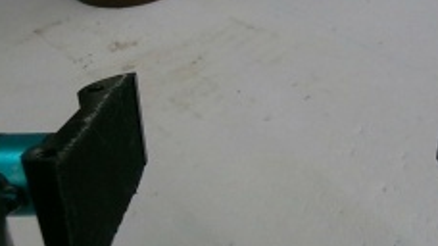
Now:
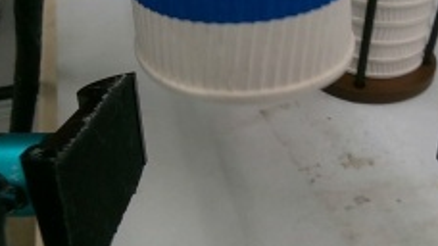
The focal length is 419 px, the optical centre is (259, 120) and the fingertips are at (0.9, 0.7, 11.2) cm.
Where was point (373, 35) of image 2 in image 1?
out of view
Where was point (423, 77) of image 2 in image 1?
out of view
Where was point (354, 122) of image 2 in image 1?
[120, 21]
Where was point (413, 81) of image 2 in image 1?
out of view
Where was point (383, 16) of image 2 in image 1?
out of view
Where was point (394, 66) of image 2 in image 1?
out of view
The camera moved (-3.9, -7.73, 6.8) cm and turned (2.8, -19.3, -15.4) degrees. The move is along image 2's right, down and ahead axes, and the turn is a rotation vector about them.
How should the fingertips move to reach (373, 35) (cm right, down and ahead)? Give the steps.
In image 1: out of view, so can't triangulate
Estimated depth ~ 29.0 cm
Right of the camera = (x - centre x) * depth / focal length = (373 - 259) * 29.0 / 419 = 7.9 cm
Down from the camera = (y - centre y) * depth / focal length = (35 - 120) * 29.0 / 419 = -5.9 cm
From the fingertips = (right, down, depth) - fingertips = (7.9, -5.9, 29.0) - (0.9, 0.7, 11.2) = (7.0, -6.6, 17.8) cm
Would closing now pinch that exact spot? no
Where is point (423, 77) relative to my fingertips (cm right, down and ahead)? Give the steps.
In image 1: out of view, so can't triangulate
Estimated depth ~ 31.4 cm
Right of the camera = (x - centre x) * depth / focal length = (423 - 259) * 31.4 / 419 = 12.3 cm
Down from the camera = (y - centre y) * depth / focal length = (77 - 120) * 31.4 / 419 = -3.2 cm
From the fingertips = (right, down, depth) - fingertips = (12.3, -3.2, 31.4) - (0.9, 0.7, 11.2) = (11.4, -3.9, 20.2) cm
Would closing now pinch that exact spot? no
